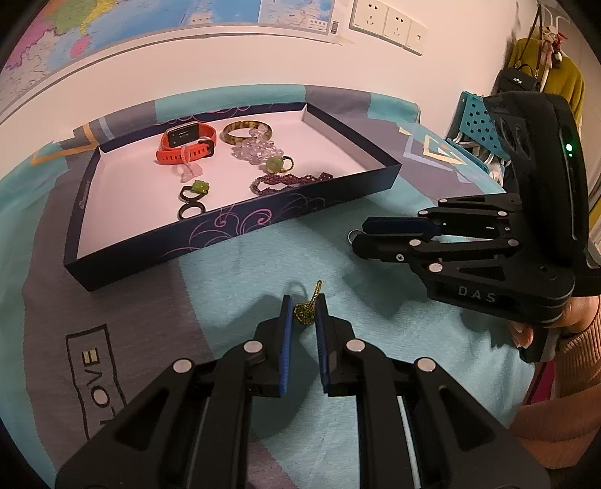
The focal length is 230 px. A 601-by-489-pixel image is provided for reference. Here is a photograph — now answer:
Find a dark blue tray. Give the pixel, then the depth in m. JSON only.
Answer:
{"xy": [233, 231], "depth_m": 0.154}

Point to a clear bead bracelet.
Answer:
(253, 149)

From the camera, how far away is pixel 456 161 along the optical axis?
1.151ft

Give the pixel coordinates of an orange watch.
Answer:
(186, 145)

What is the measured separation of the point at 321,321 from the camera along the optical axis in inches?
3.81

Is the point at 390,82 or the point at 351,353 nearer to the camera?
the point at 351,353

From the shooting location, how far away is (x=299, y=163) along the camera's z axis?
0.770ft

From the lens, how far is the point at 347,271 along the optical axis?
156mm

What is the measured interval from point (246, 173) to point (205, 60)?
0.230 m

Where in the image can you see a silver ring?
(353, 236)

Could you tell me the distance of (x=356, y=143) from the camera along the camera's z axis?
0.836 feet

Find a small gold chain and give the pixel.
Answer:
(306, 310)

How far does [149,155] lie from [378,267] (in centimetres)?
26.5

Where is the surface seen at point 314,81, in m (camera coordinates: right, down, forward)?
(0.023, -0.302, 0.358)

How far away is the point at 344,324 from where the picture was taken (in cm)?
9.4

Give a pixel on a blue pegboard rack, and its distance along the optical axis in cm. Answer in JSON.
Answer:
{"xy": [477, 124], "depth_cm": 57.6}

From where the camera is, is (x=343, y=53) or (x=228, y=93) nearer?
(x=228, y=93)

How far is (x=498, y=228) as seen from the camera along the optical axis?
11.2cm

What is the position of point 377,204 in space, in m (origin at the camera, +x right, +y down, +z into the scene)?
(0.072, -0.037, 0.212)

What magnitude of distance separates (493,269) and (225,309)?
146 mm

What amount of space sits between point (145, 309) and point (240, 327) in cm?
6.1

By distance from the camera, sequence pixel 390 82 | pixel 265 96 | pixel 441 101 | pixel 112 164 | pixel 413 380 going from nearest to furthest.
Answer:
1. pixel 413 380
2. pixel 112 164
3. pixel 265 96
4. pixel 390 82
5. pixel 441 101

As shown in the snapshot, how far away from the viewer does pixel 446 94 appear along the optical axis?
54.1 centimetres
